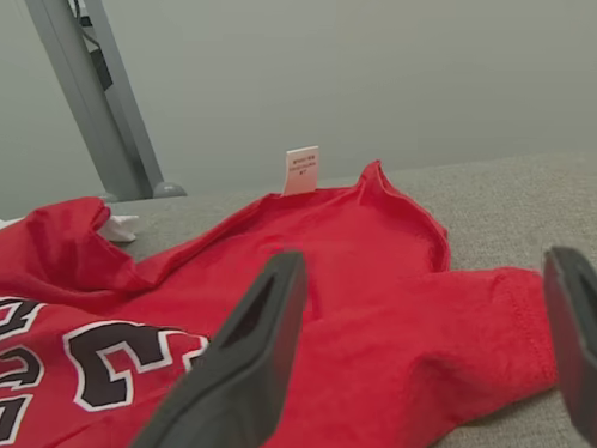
Measure pixel (x=314, y=241) to pixel (x=141, y=158), straight line. I need it in centimetres. Reply in plain English.
Answer:
About 45.9 centimeters.
Let me know whether the small paper-like label is farther from the camera than 20 centimeters.
Answer:
yes
Guess how far pixel (x=208, y=270) is from the lens. I need it in centimetres. Reply in plain English.
Answer:
It's 32.0 centimeters away.
